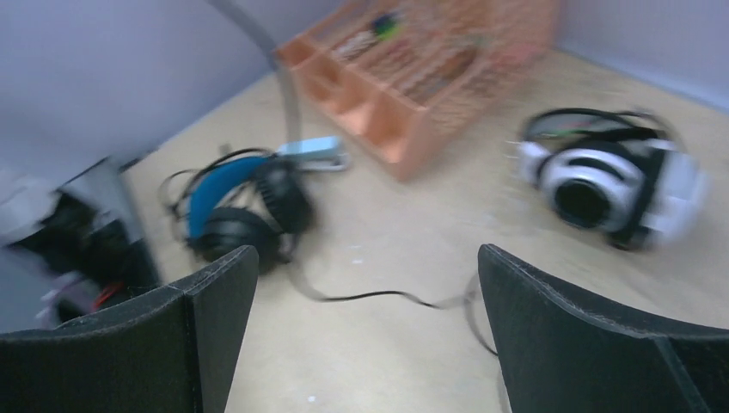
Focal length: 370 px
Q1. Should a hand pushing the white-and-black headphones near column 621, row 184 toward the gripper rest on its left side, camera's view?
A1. no

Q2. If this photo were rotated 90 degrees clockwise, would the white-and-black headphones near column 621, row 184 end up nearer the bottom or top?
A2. bottom

